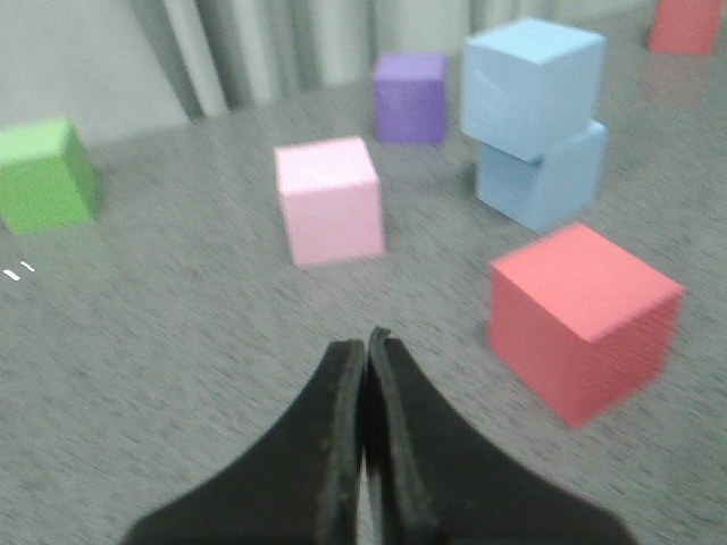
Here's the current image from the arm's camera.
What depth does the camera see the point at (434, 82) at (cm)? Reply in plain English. The point at (434, 82) appears at a camera distance of 47 centimetres.
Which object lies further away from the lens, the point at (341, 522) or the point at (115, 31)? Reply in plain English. For the point at (341, 522) versus the point at (115, 31), the deeper object is the point at (115, 31).
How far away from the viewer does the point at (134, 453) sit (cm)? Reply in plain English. The distance between the camera and the point at (134, 453) comes out to 28 centimetres.
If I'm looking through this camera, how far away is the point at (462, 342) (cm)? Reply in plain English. From the viewpoint of this photo, the point at (462, 342) is 31 centimetres away.
